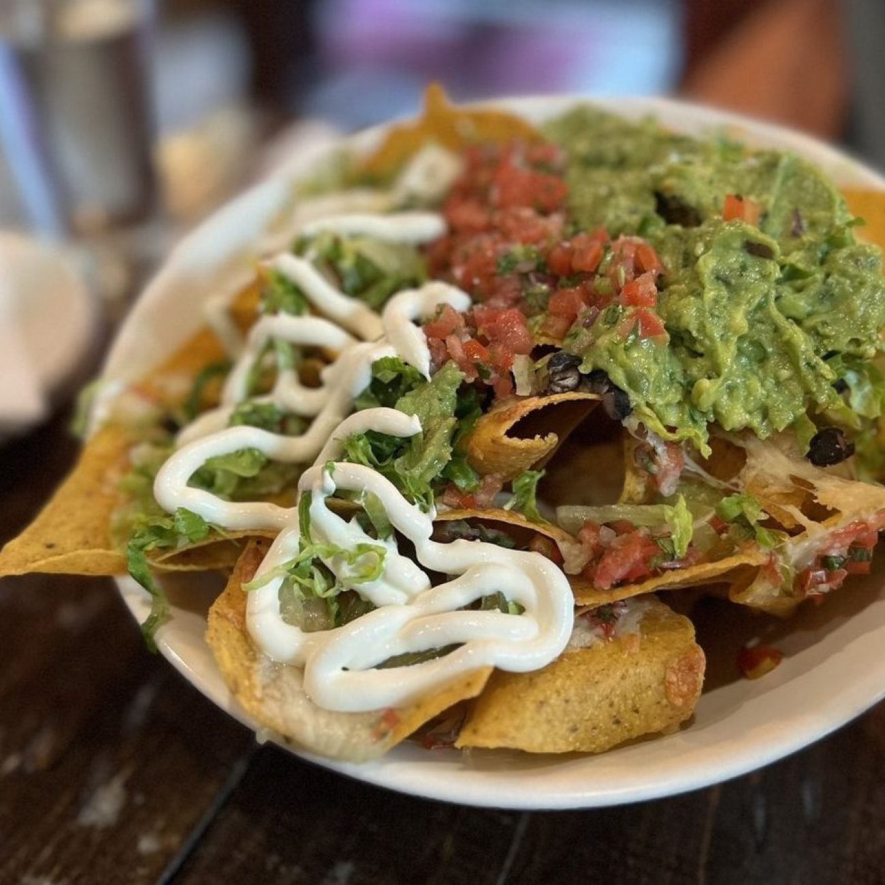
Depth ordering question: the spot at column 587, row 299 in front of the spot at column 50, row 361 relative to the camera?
yes
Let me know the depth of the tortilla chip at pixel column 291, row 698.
The camera is 15.4 in from the tortilla chip at pixel column 291, row 698.
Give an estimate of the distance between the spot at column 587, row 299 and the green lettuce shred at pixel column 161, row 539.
About 5.9 in apart.
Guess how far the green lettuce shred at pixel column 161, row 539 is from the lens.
It's 17.3 in away.
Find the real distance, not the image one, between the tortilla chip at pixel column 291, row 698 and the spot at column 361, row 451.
Approximately 3.0 in.
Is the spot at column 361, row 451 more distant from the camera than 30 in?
no
